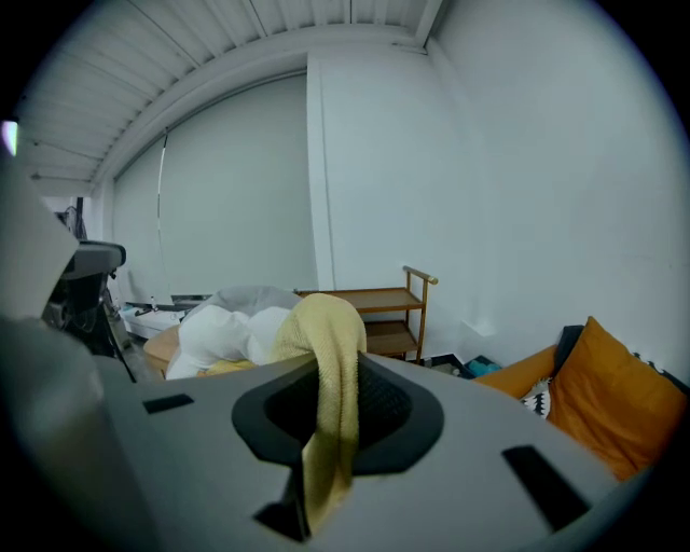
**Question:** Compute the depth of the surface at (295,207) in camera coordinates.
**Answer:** 42.7 in

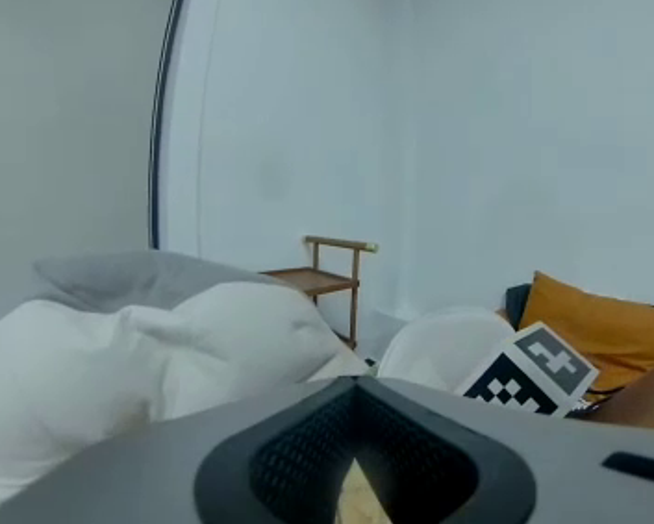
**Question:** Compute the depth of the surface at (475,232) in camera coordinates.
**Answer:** 44.1 in

